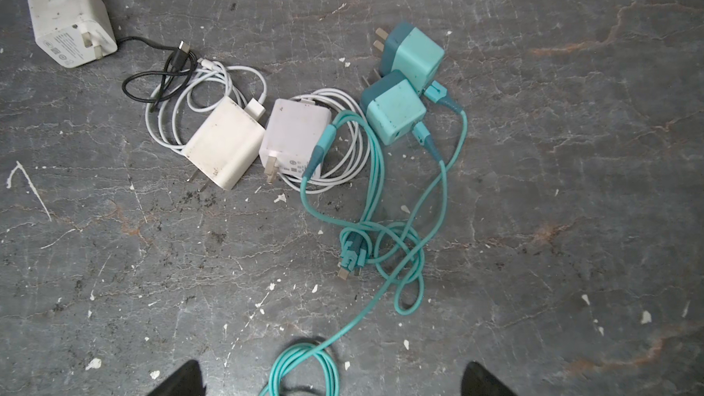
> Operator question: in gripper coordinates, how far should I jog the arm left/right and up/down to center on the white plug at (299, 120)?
2.6 cm to the left, 6.0 cm up
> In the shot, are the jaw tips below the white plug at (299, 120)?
yes
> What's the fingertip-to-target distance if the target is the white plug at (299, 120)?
about 17.9 cm
